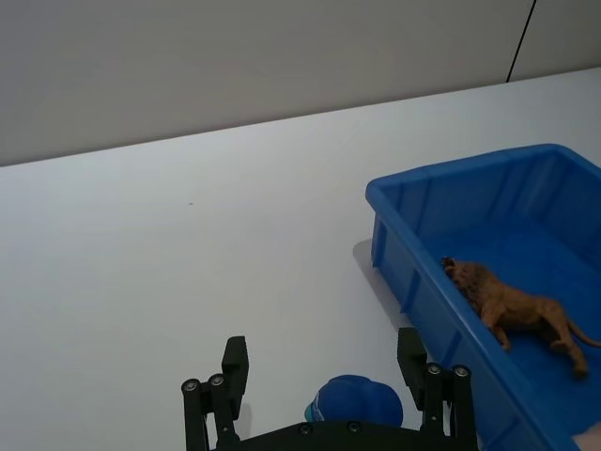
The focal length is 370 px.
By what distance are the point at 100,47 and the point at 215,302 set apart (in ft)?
0.949

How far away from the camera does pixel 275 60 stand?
1.416ft

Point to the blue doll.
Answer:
(356,405)

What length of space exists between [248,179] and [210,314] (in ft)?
0.512

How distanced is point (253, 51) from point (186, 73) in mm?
79

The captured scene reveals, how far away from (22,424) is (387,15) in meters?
0.498

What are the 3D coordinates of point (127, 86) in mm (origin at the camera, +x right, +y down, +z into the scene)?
(-189, -143, 397)

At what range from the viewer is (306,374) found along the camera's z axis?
0.228 m

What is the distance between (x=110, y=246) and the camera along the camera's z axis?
0.300 metres

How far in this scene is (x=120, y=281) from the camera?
0.900ft

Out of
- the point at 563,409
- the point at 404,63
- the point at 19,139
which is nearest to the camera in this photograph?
the point at 563,409

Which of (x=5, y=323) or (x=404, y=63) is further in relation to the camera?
(x=404, y=63)

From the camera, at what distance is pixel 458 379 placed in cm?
14.9

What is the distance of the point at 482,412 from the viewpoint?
18.8 centimetres

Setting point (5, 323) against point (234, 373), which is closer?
point (234, 373)

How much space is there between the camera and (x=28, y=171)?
37.3cm

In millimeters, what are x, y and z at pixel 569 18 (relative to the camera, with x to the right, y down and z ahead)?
(379, -286, 520)

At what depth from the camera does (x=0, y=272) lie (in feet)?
0.906
